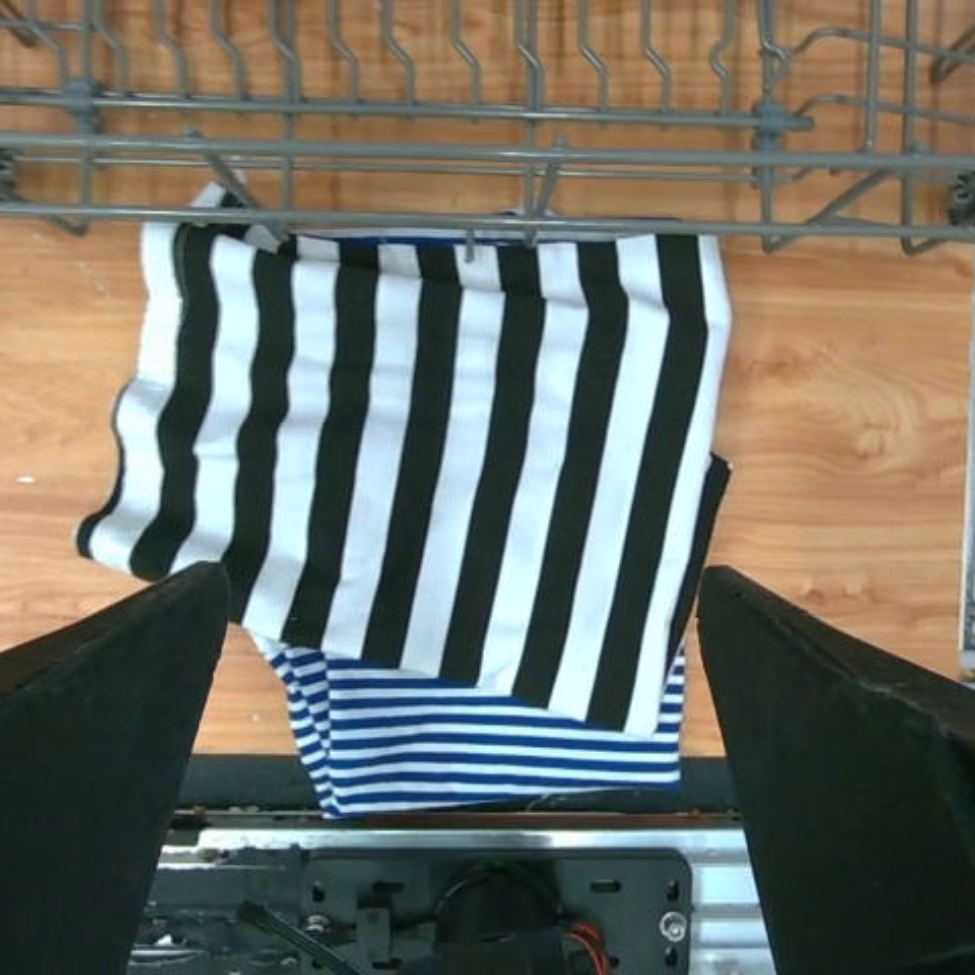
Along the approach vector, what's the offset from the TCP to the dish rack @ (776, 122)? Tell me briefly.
Looking down the gripper's axis, the fingertips are behind the dish rack @ (776, 122) by 26.7 cm.

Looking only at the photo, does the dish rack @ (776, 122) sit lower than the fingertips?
No.

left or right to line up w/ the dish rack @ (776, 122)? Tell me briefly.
For alignment with the dish rack @ (776, 122), the direction of travel is right.

